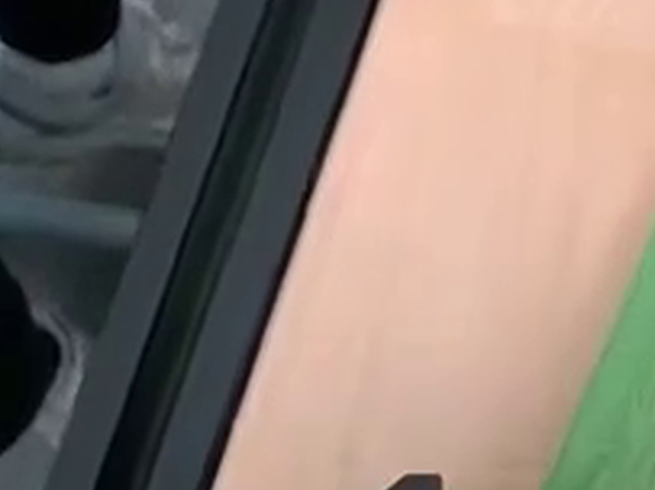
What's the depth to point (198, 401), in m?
0.123 metres or so.
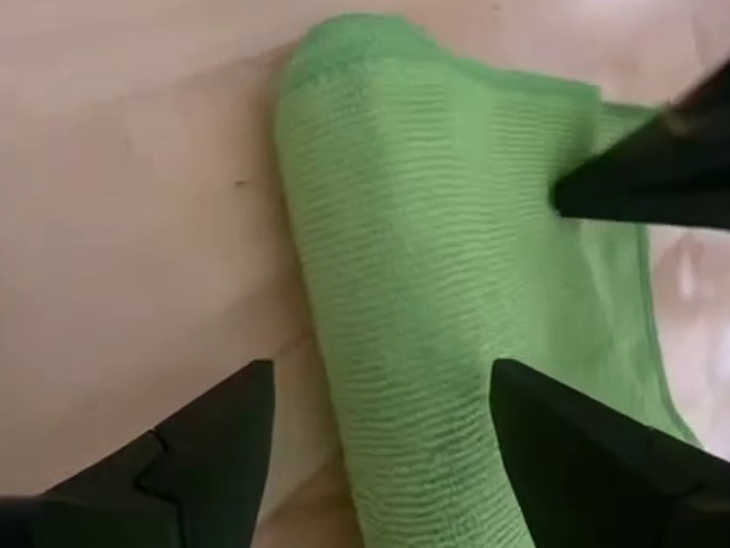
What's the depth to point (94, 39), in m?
0.100 metres or so.
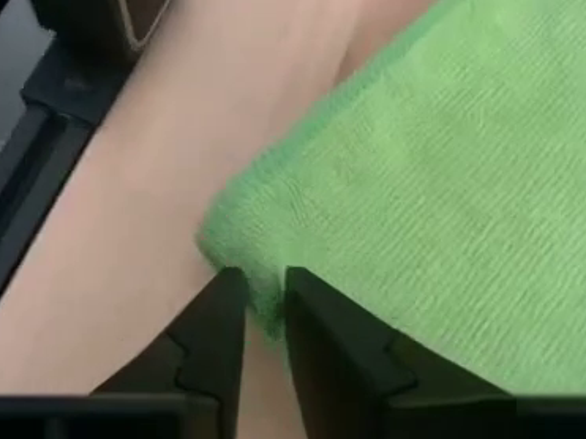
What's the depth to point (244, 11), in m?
0.157 metres or so.
